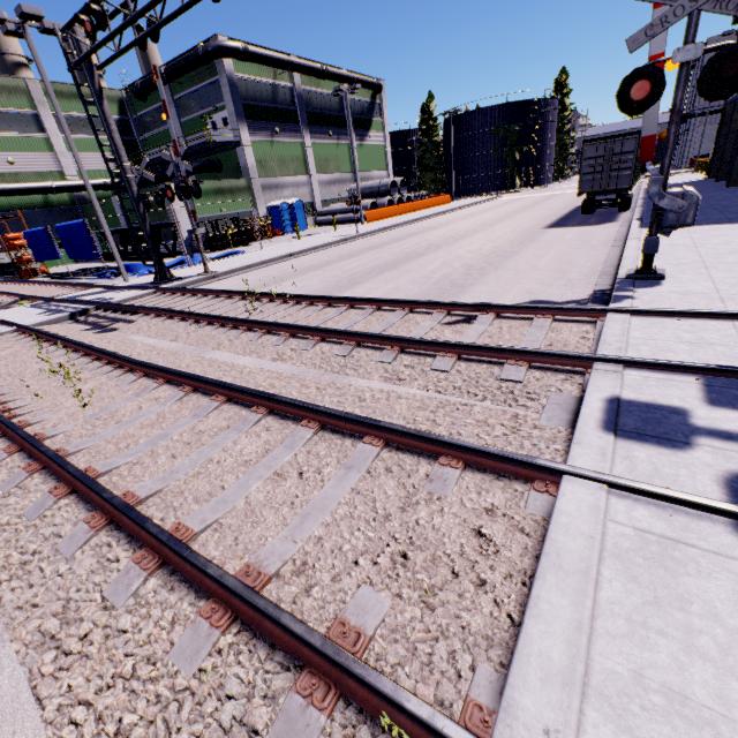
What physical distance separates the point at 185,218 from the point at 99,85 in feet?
51.6

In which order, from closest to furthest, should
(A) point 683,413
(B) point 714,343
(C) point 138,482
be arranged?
(A) point 683,413
(C) point 138,482
(B) point 714,343

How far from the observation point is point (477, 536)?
2.89 meters

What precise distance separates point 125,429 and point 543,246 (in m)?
14.6

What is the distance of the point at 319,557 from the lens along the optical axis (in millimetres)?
2920

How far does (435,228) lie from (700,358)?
2185 centimetres

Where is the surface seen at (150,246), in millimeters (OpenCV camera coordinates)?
(-9336, -5247, 15766)

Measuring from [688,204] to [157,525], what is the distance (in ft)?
32.4

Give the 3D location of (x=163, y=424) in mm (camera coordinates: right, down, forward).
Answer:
(-2913, 792, 5223)

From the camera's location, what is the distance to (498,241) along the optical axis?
16516 millimetres

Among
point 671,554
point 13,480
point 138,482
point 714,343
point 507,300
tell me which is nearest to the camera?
point 671,554

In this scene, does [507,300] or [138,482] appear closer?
[138,482]

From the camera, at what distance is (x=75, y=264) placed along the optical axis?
115 ft

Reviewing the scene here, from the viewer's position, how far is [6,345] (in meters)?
10.3

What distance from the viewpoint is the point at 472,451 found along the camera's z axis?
358 centimetres

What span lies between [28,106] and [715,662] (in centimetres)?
4991

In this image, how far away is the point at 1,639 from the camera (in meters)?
2.78

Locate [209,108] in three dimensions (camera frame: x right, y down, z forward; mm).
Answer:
(-13985, -22770, 32312)

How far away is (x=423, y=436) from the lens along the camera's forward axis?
12.5ft

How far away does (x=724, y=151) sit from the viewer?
84.2ft

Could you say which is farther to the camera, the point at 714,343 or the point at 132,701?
the point at 714,343

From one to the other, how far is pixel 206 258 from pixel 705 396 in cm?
1756

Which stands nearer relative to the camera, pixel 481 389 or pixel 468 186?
pixel 481 389
